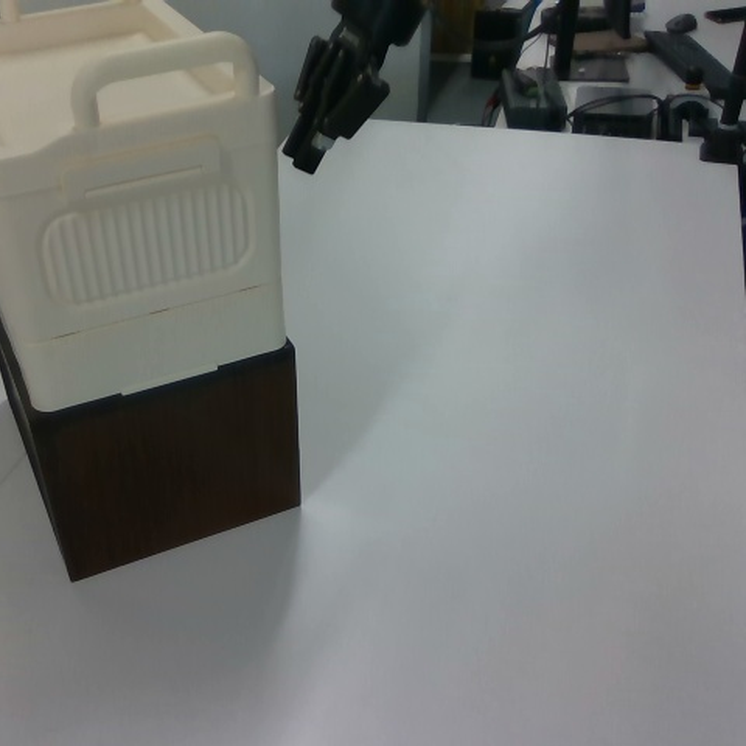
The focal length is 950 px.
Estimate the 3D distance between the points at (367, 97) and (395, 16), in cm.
6.8
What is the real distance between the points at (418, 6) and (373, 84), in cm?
7.7
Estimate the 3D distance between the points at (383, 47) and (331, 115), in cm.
6.8
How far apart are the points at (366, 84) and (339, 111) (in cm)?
3.2
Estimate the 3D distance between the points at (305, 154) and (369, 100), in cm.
8.0
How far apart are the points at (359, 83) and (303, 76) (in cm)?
11.1
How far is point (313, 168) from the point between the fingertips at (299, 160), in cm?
2.2
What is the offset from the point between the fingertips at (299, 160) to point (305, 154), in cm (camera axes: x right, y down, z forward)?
0.4, 0.0, -2.4
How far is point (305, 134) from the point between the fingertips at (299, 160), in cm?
2.6
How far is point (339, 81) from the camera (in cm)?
80.2
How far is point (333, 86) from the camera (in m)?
0.801
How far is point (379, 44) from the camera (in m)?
0.777
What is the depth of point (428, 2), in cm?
77.9
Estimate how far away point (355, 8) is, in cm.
77.0
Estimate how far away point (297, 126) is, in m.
0.853
